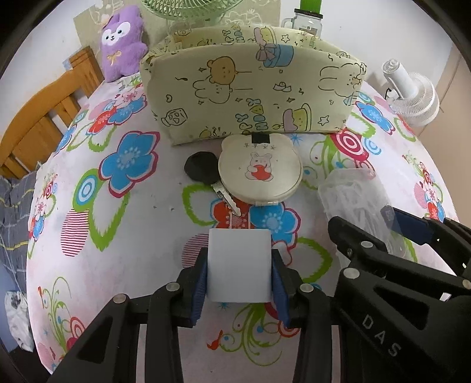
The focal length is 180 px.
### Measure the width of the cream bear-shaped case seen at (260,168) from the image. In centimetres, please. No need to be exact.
about 7 cm

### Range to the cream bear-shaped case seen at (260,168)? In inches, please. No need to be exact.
about 6 in

